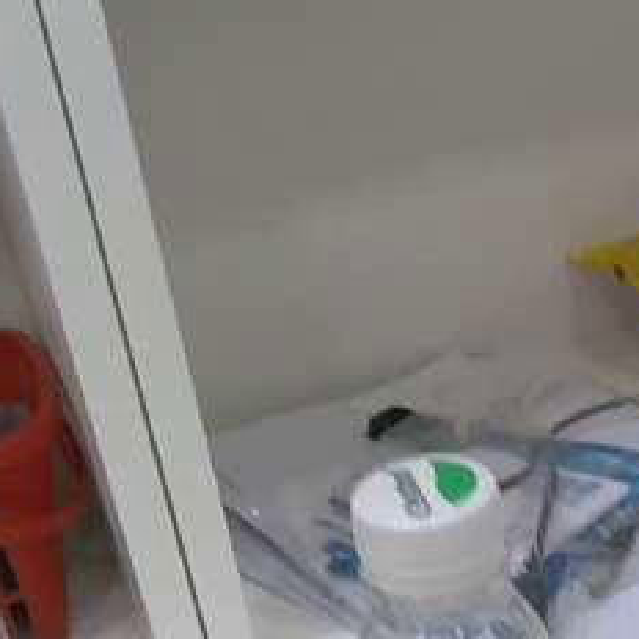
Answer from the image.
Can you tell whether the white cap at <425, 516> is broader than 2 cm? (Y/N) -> Y
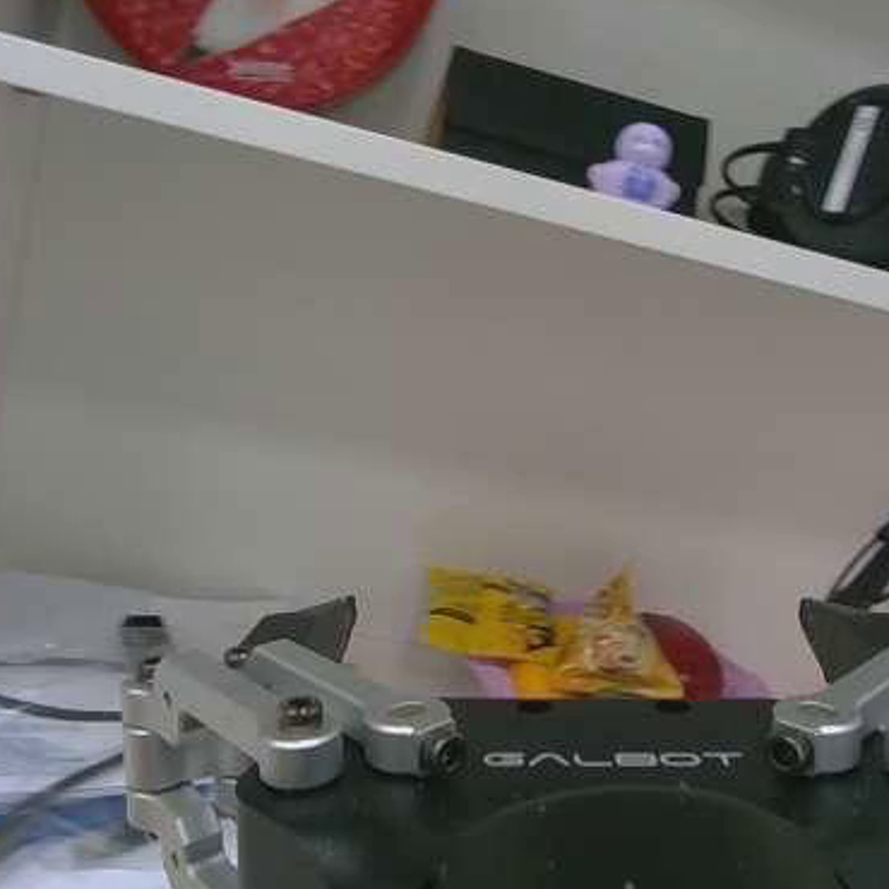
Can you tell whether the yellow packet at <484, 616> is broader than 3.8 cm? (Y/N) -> Y
